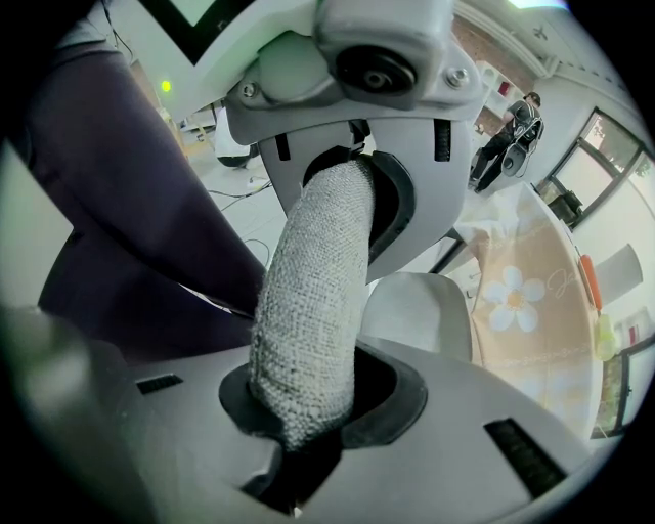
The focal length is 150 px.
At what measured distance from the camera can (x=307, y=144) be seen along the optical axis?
0.084 m

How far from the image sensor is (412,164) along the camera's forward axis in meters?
0.071

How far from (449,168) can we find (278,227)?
1095 mm

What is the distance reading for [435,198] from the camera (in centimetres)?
7.9

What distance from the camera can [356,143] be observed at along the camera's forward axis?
3.31 inches

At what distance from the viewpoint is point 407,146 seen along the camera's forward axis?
67 millimetres

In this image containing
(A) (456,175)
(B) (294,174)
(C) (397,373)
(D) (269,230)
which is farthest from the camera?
(D) (269,230)

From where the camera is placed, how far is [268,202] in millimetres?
1134

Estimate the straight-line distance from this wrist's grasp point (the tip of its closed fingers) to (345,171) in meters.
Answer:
0.103

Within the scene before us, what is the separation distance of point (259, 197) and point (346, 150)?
4.225 feet

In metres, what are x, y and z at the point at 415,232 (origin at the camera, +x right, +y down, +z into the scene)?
(0.062, -0.018, 0.098)

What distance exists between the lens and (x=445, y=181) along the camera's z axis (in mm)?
71

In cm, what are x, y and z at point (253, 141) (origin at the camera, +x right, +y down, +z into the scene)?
(-5.1, -8.2, 8.6)

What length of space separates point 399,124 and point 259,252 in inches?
42.57

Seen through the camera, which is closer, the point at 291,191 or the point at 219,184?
the point at 291,191

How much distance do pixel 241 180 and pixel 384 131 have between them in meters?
1.557

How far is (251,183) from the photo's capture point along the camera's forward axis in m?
1.199

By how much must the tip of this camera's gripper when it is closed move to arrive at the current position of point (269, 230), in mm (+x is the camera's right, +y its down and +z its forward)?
(-406, -253, 953)

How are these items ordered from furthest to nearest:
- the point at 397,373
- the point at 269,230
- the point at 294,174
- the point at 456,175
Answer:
the point at 269,230 → the point at 294,174 → the point at 456,175 → the point at 397,373

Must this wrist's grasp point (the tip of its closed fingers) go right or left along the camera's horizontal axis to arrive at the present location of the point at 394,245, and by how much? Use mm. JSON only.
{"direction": "right", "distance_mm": 56}

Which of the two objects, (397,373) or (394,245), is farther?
(394,245)

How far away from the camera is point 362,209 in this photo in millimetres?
65

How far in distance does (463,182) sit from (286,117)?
0.368 ft

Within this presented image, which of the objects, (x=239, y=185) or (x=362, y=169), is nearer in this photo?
(x=362, y=169)

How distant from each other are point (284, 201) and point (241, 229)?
1.160 meters

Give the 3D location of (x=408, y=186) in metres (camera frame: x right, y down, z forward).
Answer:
(0.048, -0.042, 0.079)

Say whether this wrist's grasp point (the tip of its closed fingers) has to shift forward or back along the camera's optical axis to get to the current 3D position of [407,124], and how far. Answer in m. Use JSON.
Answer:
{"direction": "back", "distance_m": 0.048}
